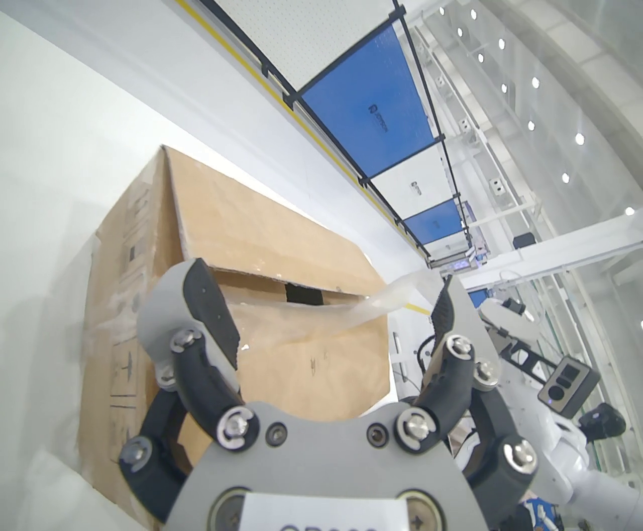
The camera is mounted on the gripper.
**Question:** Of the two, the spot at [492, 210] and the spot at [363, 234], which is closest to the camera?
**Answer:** the spot at [363, 234]

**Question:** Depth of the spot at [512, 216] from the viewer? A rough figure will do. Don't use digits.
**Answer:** four hundred eighty centimetres

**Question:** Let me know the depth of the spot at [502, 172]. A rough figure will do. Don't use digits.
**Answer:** four hundred fifty-eight centimetres

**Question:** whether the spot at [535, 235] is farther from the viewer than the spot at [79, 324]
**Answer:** yep

